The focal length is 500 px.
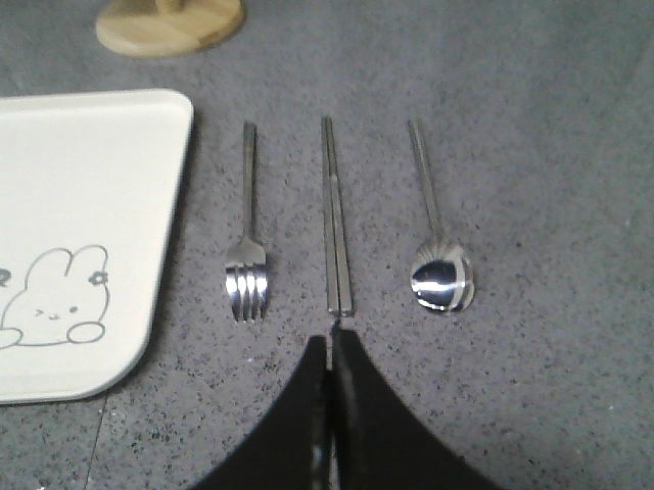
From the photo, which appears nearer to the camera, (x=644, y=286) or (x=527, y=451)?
(x=527, y=451)

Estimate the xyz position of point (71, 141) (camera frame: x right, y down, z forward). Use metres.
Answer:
(-0.196, -0.071, 0.394)

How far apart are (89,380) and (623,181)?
0.354 meters

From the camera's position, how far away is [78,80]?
45.1cm

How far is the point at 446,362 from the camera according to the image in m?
0.266

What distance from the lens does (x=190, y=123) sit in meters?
0.387

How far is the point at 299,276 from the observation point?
306 millimetres

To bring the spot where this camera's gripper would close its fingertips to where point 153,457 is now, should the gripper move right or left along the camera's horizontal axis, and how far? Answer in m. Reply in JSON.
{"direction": "left", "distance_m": 0.084}

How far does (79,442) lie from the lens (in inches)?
9.76

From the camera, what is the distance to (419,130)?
15.22 inches

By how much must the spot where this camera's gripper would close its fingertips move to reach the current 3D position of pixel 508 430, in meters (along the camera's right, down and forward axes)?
(0.086, 0.063, 0.127)

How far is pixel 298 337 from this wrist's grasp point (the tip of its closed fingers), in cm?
16.5

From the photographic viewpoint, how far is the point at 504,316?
0.282 m

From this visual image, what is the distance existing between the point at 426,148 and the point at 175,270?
0.200 metres

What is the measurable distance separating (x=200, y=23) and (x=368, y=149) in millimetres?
235

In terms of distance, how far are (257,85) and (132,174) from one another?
137mm

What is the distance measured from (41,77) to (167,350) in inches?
12.56

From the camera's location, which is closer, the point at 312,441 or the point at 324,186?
the point at 312,441

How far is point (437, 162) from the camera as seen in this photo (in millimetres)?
365

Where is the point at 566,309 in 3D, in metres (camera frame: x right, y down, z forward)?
(0.136, 0.043, 0.284)

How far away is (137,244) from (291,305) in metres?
0.112

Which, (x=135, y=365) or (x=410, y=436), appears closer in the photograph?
(x=410, y=436)

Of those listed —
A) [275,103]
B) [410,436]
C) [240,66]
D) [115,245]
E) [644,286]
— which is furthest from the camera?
[240,66]

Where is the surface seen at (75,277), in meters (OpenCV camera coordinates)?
(-0.152, 0.027, 0.310)

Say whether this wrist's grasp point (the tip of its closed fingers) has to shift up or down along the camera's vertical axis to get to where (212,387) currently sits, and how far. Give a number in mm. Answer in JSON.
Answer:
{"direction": "down", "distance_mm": 48}

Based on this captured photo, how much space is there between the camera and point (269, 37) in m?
0.490

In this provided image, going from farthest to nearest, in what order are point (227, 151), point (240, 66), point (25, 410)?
point (240, 66), point (227, 151), point (25, 410)
